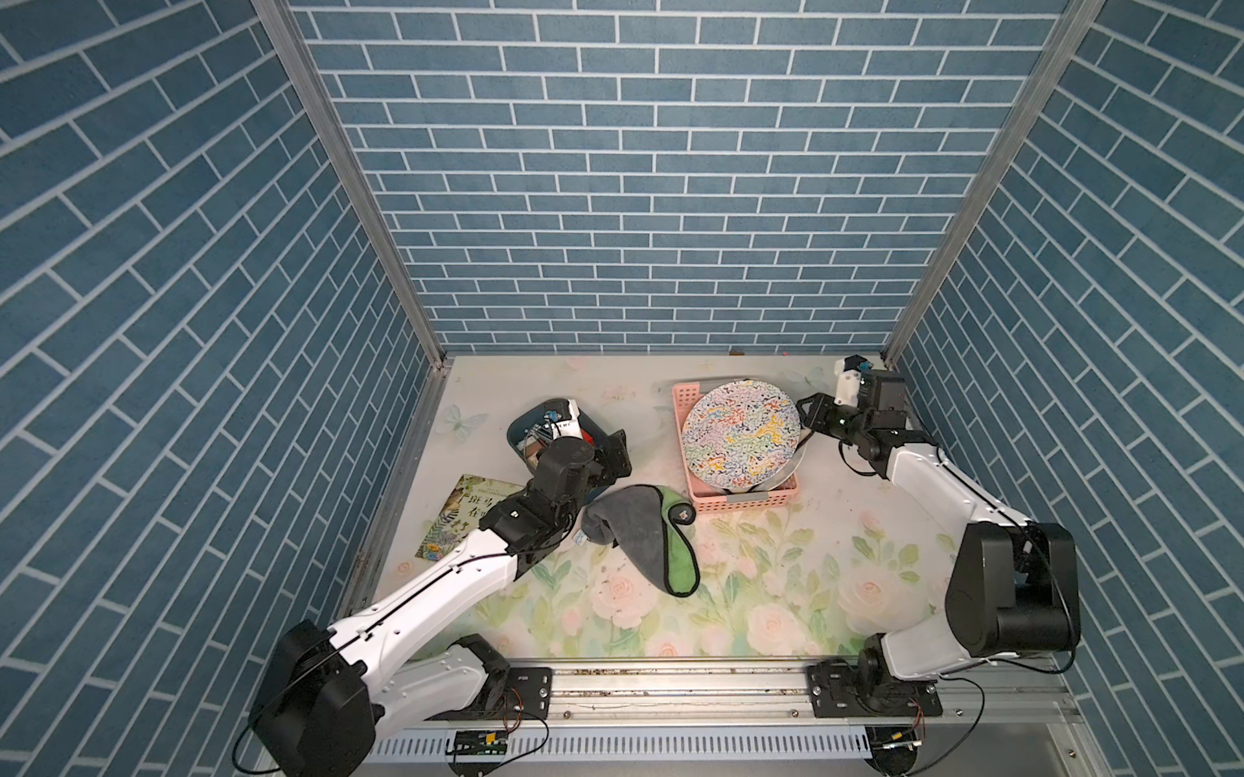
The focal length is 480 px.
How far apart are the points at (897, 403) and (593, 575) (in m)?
0.590
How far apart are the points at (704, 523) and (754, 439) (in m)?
0.196
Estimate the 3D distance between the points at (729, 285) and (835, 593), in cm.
67.8
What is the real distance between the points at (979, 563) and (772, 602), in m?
0.453
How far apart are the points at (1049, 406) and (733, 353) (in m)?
0.661
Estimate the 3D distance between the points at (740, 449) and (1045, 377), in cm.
52.5
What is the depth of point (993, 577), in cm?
45.0
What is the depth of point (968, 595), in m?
0.468
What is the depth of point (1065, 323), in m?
0.757
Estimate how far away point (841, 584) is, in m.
0.868
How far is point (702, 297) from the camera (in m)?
1.144
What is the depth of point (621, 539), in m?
0.898
